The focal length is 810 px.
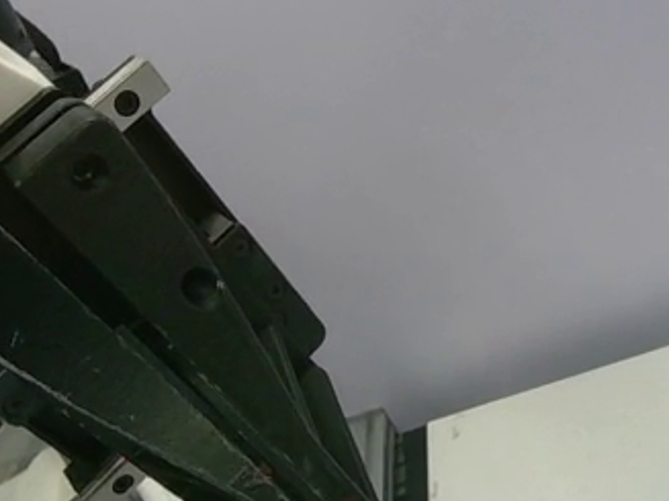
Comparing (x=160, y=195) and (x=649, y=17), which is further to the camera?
(x=649, y=17)

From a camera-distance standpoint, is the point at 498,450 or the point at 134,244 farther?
the point at 498,450

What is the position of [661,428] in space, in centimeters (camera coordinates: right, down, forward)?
(24.5, 13.3, 58.7)

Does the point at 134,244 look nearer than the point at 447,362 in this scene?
Yes

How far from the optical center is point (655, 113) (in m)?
0.596

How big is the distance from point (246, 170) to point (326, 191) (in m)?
0.066

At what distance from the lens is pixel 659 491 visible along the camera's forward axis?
54.1 cm

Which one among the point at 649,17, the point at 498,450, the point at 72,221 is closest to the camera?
the point at 72,221

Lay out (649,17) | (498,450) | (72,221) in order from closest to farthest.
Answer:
(72,221)
(649,17)
(498,450)

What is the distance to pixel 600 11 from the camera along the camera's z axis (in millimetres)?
565

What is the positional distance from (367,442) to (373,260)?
0.170 metres

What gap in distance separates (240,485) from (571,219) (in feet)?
1.738

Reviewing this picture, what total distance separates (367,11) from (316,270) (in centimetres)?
22.6

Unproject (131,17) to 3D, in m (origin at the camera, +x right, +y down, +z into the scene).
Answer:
(-0.148, -0.172, 0.601)

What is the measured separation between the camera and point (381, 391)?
75.6 cm

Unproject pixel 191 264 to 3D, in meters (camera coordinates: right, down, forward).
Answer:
(-0.028, 0.003, 0.163)

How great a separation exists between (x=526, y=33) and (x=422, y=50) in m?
0.077

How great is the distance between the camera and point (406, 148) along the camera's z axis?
630 mm

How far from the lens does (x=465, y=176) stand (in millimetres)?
637

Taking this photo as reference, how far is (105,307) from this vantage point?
0.163m

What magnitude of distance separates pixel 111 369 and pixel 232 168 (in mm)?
505

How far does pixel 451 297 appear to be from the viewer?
2.279 ft

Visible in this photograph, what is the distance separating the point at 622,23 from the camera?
567 millimetres
